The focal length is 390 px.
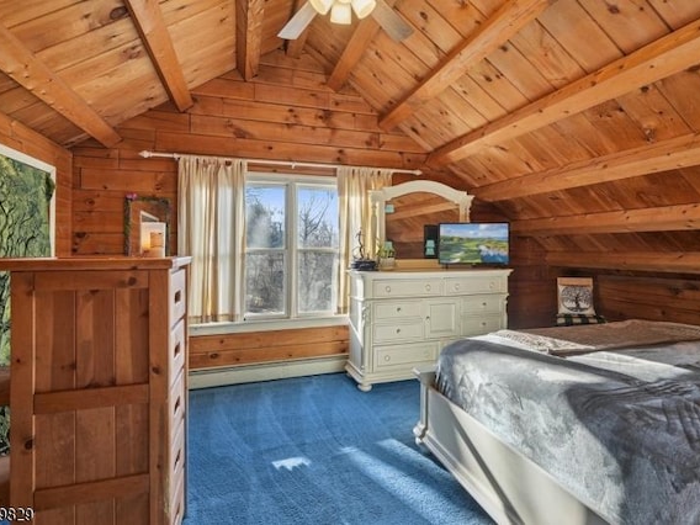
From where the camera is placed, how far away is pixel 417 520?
6.02 feet

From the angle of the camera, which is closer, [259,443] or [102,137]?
[259,443]

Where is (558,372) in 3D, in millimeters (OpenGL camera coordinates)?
(923, -487, -1685)

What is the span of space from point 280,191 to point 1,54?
7.49 ft

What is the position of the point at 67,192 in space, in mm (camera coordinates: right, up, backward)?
(-2301, 567, -3232)

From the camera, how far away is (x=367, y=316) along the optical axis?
345 cm

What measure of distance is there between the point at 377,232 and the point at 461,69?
5.54 ft

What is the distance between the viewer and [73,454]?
4.18 feet

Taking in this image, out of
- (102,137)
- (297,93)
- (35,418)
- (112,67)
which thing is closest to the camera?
(35,418)

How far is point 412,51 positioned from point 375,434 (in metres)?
2.82

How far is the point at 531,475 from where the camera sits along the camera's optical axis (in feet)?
5.11

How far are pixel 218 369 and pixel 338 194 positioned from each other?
6.66 ft

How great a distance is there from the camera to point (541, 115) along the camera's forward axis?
2.65m

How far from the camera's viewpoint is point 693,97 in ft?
6.77

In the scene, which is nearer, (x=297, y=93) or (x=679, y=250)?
(x=679, y=250)

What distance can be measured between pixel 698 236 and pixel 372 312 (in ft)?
8.70

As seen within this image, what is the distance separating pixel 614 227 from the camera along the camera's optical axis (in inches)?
130

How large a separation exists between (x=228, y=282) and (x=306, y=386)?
1.20 meters

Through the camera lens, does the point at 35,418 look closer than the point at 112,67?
Yes

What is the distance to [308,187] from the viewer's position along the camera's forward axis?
3.92 m

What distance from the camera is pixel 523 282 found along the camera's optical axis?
4515mm

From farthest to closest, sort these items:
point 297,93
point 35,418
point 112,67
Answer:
point 297,93 > point 112,67 > point 35,418

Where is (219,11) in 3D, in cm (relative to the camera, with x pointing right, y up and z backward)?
(-85, 164, -257)
